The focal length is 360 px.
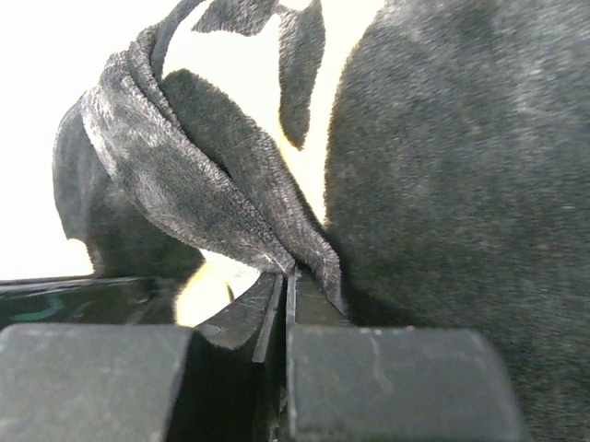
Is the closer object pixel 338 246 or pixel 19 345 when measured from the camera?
pixel 19 345

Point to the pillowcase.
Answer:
(185, 184)

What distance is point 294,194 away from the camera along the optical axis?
0.397ft

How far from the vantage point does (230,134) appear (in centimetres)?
13.0

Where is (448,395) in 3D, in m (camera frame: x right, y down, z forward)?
(0.012, 0.015, 0.030)

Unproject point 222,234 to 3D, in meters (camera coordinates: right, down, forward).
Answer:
(-0.030, 0.006, 0.134)

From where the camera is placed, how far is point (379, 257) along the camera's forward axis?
0.110 m

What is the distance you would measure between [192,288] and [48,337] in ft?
0.470

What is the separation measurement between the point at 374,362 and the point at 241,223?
10.1 centimetres

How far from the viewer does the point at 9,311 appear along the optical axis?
0.488ft

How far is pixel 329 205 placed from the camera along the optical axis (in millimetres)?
117

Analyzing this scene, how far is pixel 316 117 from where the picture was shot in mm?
116

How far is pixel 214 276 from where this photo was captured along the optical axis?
16.1cm

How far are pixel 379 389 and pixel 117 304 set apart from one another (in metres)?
0.183

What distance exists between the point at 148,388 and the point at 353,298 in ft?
0.305

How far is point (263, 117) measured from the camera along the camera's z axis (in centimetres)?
12.5

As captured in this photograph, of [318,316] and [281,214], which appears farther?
[281,214]

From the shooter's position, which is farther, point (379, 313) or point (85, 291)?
point (85, 291)
